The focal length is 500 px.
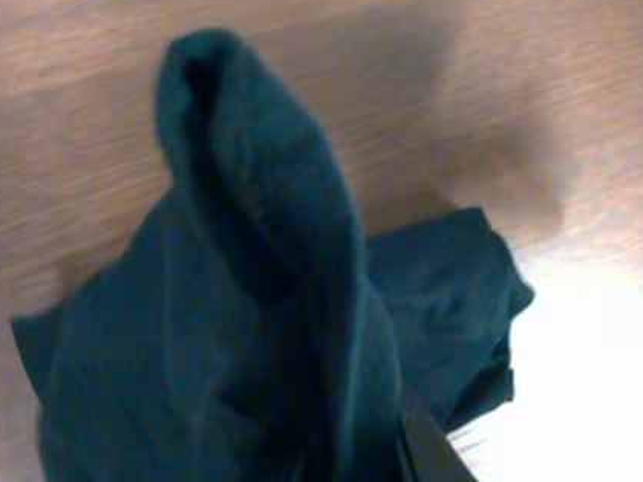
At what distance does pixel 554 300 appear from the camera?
1.005ft

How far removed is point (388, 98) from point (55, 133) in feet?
0.606

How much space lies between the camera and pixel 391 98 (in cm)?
30.1

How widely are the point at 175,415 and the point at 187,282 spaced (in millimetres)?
68

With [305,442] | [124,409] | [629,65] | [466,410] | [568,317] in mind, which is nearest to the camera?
[305,442]

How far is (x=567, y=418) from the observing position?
300 mm

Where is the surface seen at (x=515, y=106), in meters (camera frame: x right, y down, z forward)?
(0.127, -0.088, 0.314)

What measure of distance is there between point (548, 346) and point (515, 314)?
3.2 cm

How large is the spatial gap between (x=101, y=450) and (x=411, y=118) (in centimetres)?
24.7

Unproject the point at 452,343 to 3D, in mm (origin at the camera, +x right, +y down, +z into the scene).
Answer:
(76, 59, 284)

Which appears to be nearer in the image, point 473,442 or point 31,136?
point 31,136

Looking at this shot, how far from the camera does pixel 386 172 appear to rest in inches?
11.64

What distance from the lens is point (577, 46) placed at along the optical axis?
12.87 inches

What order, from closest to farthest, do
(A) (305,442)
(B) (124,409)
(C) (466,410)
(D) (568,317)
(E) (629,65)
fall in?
(A) (305,442) → (B) (124,409) → (C) (466,410) → (D) (568,317) → (E) (629,65)

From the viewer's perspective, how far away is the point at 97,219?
0.267 meters

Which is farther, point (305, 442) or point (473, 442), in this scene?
point (473, 442)

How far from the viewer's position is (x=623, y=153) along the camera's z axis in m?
0.325

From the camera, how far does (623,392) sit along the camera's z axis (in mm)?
308

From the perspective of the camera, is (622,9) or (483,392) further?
(622,9)

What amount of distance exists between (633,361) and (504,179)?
5.82 inches

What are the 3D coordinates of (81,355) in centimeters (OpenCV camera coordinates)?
(-11.9, 5.7, 25.8)

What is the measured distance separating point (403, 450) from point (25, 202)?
0.848 ft

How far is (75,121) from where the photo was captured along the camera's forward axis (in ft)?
0.886
